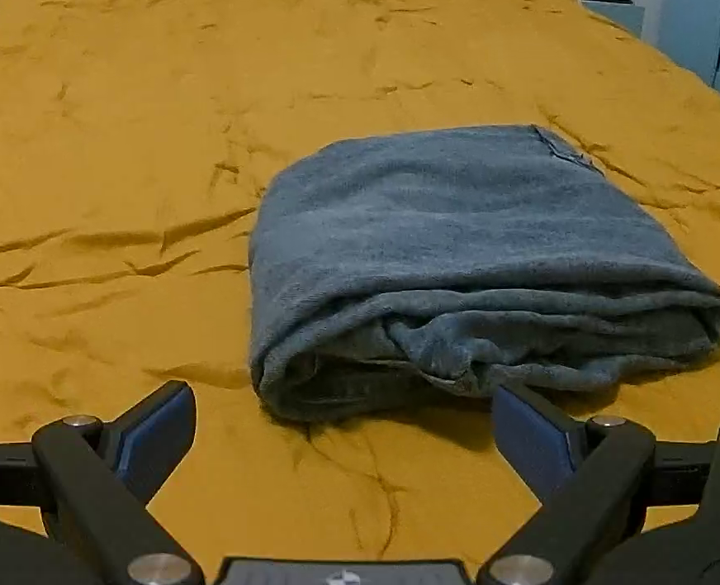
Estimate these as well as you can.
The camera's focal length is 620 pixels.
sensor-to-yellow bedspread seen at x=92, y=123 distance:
0.698 m
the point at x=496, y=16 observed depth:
1.062 m
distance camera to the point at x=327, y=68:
0.828 m
